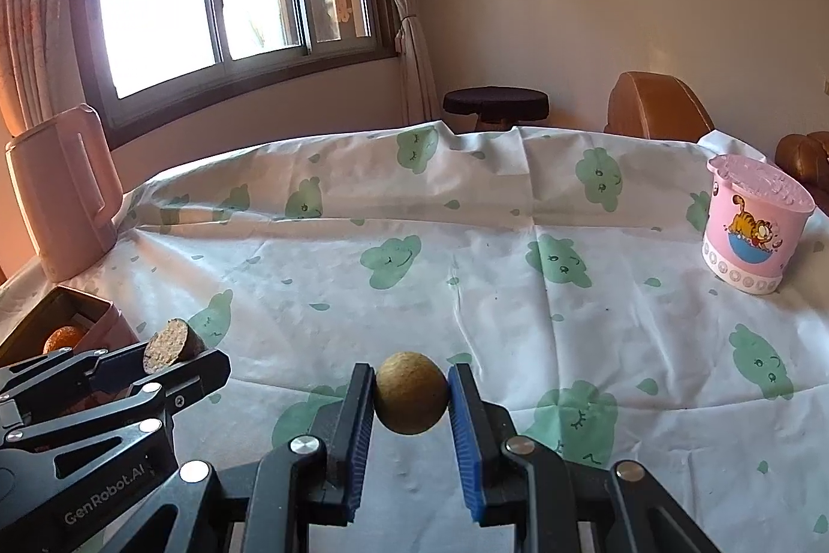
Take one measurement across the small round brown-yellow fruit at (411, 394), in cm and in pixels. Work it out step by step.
True size ≈ 2.7 cm
Edges: (411, 351), (411, 435)
Apparent size = 435 − 351 = 84 px
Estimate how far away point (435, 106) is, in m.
2.184
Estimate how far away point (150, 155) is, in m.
0.987
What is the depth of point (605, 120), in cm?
189.4
